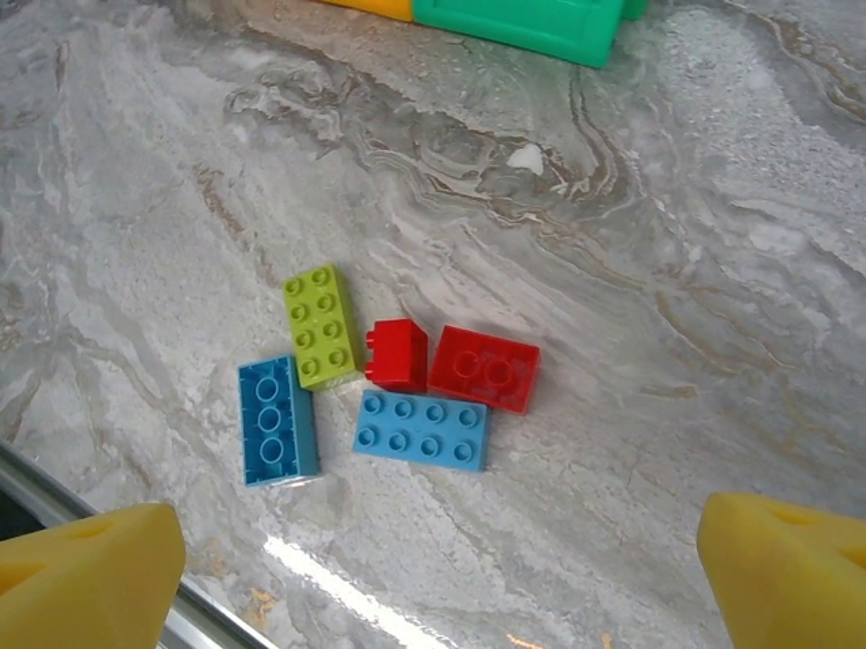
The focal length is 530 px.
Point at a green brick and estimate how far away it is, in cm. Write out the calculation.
Location: (329, 354)
Edges: (313, 269), (334, 384)
Apparent span = √((334 − 313)² + (384 − 269)²) = 117 px
Physical span ≈ 6.5 cm
Distance = focal length × physical span ÷ apparent span = 530 × 6.5 ÷ 117 = 29.4 cm
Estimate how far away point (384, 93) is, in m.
0.341
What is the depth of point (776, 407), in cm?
23.5
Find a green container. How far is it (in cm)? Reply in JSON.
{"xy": [573, 30], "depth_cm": 27.4}
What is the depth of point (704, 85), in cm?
28.7
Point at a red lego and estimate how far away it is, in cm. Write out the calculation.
Location: (491, 371)
Edges: (434, 357), (533, 381)
Apparent span = √((533 − 434)² + (381 − 357)²) = 102 px
Physical span ≈ 4.9 cm
Distance = focal length × physical span ÷ apparent span = 530 × 4.9 ÷ 102 = 25.5 cm
